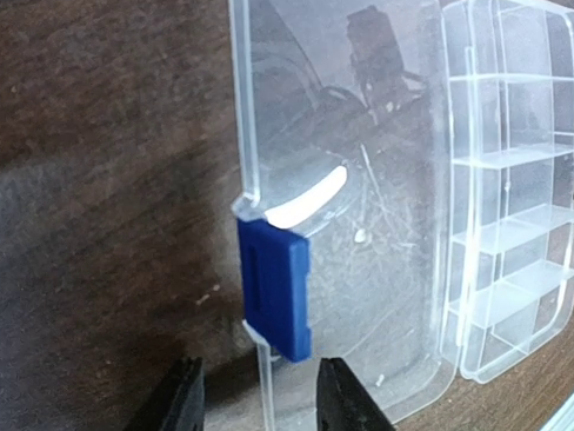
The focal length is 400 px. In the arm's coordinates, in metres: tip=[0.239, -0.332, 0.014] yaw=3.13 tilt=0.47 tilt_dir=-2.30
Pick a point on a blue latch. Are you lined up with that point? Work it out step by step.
Blue latch: at (273, 252)
Where the gripper would land: (252, 363)
Error right in the picture ~ -0.004 m
Error up in the picture ~ 0.040 m
Picture right, in the arm's axes = (cos(yaw), sin(yaw)) = (cos(3.13), sin(3.13)) = (-1.000, 0.012)
Picture up, in the arm's axes = (-sin(yaw), cos(yaw)) = (-0.012, -1.000)
Move = error right * picture right + error up * picture up = -0.004 * (-1.000, 0.012) + 0.040 * (-0.012, -1.000) = (0.004, -0.040) m
Target = tip + move = (0.239, -0.332) + (0.004, -0.040) = (0.243, -0.372) m
Distance to move = sqrt(0.004**2 + (-0.040)**2) = 0.040 m
Lined up (within 0.02 m)? 0.040 >= 0.02, so no
